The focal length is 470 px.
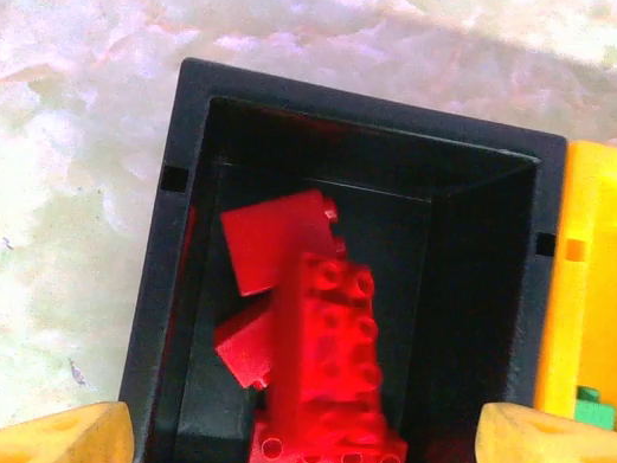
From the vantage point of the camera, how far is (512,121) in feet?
0.761

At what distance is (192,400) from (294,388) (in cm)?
5.9

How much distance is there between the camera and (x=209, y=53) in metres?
0.212

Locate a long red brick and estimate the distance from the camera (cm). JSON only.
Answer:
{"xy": [328, 348], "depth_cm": 15.8}

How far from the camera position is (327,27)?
22.1 centimetres

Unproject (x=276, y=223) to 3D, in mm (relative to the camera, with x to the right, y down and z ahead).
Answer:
(-12, -3, 174)

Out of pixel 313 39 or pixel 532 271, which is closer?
pixel 532 271

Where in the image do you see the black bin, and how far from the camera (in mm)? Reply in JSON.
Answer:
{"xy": [162, 264], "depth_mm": 126}

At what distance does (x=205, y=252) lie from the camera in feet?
0.648

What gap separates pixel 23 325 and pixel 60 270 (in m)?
0.027

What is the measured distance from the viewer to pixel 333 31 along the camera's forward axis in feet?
0.727

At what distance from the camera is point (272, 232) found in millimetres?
174

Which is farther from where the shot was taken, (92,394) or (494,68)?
(494,68)

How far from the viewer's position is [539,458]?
0.068m

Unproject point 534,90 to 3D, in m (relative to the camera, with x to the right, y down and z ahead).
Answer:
(0.112, -0.070, 0.235)

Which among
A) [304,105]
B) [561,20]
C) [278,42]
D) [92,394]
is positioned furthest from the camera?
[561,20]

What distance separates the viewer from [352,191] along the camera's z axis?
21.4cm

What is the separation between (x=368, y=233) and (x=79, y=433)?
158mm
